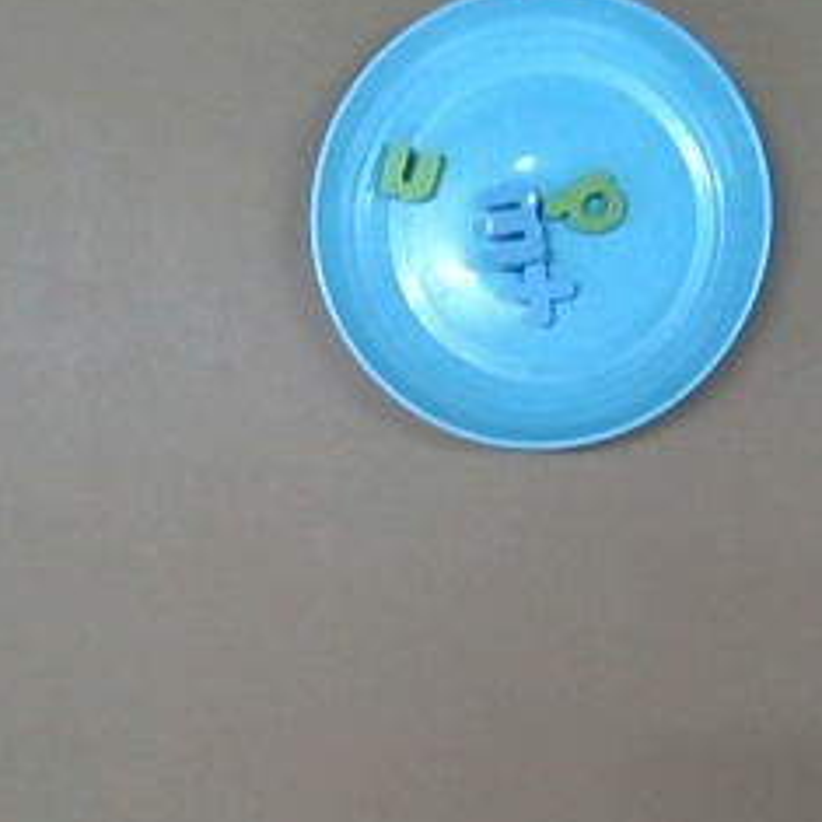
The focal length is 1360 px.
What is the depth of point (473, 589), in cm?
63.0
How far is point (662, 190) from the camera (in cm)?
60.0
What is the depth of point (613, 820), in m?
0.64
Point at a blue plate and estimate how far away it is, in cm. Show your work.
Location: (540, 197)
Opposite edges: (376, 380), (705, 51)
Apparent size = √((705 - 376)² + (380 - 51)²) = 465 px
True size ≈ 20.0 cm
Depth = focal length · true size / apparent size = 1360 · 20.0 / 465 = 58.5 cm
